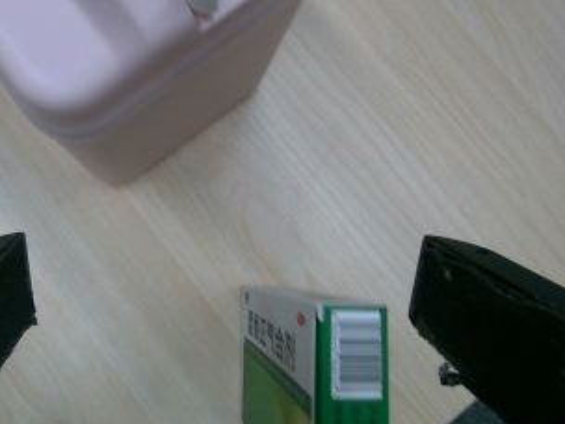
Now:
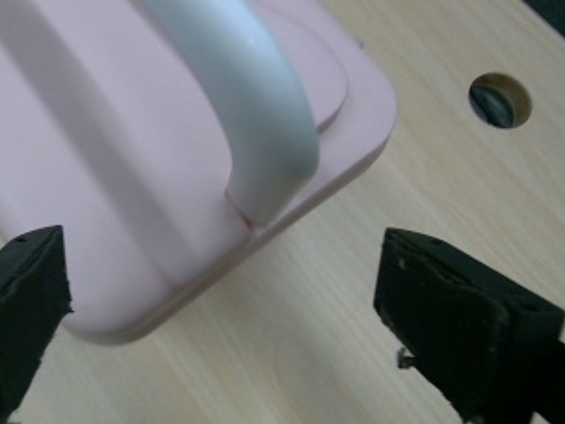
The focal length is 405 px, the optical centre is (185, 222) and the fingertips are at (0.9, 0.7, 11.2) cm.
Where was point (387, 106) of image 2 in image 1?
out of view
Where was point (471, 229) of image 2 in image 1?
[435, 100]
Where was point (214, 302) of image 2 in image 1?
[186, 164]
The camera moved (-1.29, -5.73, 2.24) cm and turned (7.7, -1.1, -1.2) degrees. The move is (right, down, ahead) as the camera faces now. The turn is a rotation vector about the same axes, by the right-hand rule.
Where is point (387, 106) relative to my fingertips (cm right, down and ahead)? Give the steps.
Same point in image 1: out of view, so can't triangulate
Depth by eye ~ 15.1 cm
Right of the camera = (x - centre x) * depth / focal length = (387 - 185) * 15.1 / 405 = 7.5 cm
Down from the camera = (y - centre y) * depth / focal length = (106 - 222) * 15.1 / 405 = -4.3 cm
Offset = (right, down, depth) - fingertips = (7.5, -4.3, 15.1) - (0.9, 0.7, 11.2) = (6.6, -5.0, 3.9) cm
Between the fingers? no
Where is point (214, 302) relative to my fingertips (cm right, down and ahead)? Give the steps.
Same point in image 1: (186, 164)
Lens distortion: small
Without the rotation = (186, 164) rotated by (-7.7, 1.1, 1.2) degrees = (194, 219)
Shift in y = 219 - 302 = -83 px
Pixels from centre = 219 - 222 = -3 px
Depth = (focal length * move down - pixels from centre * move ahead) / shift = (405 * (-5.73) - (-3) * 2.24) / (-83) = (-2320.65 - (-6.72)) / (-83) = -2313.93 / (-83) = 27.9 cm
Right of the camera = (x - centre x) * depth / focal length = (214 - 185) * 27.9 / 405 = 2.0 cm
Down from the camera = (y - centre y) * depth / focal length = (302 - 222) * 27.9 / 405 = 5.5 cm
Offset = (right, down, depth) - fingertips = (2.0, 5.5, 27.9) - (0.9, 0.7, 11.2) = (1.1, 4.8, 16.7) cm
Between the fingers? no
